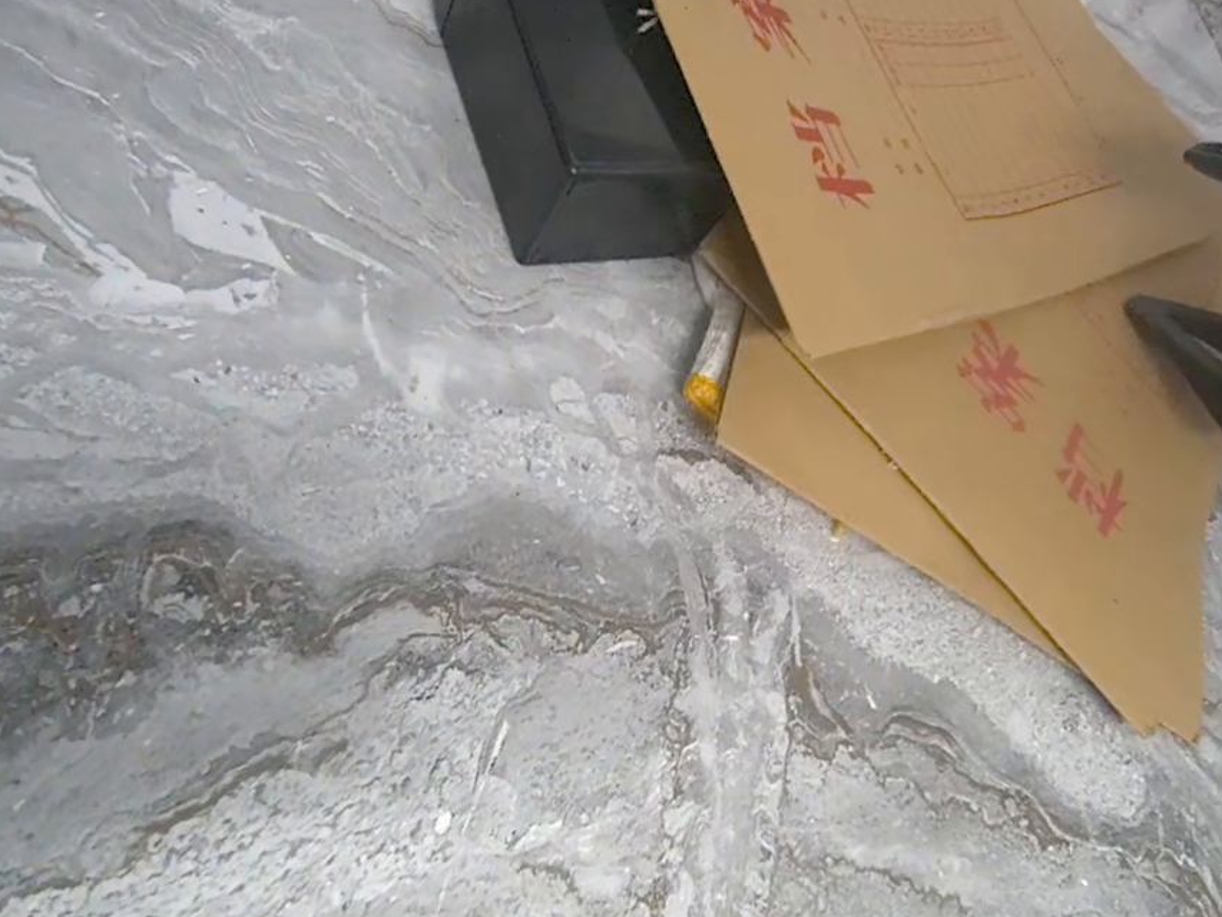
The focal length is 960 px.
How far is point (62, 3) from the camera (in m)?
0.262
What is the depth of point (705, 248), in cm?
33.1
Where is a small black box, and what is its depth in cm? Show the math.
Pixel: (563, 96)
Edges: (460, 99), (664, 31)
Size in the image = √((664 - 460)² + (99 - 31)²) = 215 px
Actual size ≈ 6.8 cm
Depth = focal length × actual size / size in the image = 960 × 6.8 / 215 = 30.4 cm
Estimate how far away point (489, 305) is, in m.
0.297
